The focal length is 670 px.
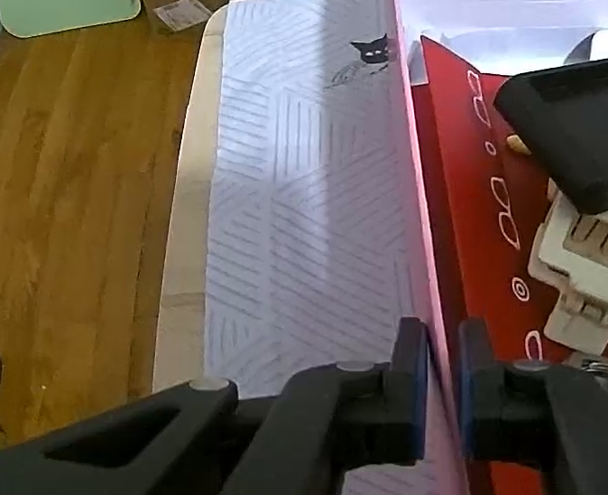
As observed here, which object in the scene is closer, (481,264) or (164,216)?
(481,264)

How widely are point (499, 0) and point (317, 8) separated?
107mm

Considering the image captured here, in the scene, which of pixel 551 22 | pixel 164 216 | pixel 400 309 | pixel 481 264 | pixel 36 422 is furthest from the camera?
pixel 164 216

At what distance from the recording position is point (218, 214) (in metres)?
0.291

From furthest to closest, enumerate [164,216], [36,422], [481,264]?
[164,216] → [36,422] → [481,264]

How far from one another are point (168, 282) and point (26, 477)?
0.216m

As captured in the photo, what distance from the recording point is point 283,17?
1.134ft

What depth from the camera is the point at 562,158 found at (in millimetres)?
214

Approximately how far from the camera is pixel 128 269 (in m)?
1.139

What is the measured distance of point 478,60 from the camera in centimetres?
30.2

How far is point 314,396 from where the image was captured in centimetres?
9.4

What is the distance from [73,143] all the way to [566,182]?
4.084 feet

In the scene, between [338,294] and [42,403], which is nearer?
[338,294]

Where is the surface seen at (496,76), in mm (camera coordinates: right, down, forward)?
(87, -78, 291)

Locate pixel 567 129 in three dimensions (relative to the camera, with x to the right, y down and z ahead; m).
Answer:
(0.093, -0.041, 0.224)

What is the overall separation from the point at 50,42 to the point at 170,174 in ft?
1.871

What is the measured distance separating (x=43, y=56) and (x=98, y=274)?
63.4 cm

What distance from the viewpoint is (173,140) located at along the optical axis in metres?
1.266

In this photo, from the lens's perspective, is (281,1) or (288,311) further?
(281,1)

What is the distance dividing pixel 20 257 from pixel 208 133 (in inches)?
39.45

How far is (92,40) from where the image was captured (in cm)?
146.0

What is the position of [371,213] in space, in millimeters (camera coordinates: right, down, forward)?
(28, -14, 279)

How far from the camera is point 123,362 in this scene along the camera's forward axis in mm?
1054
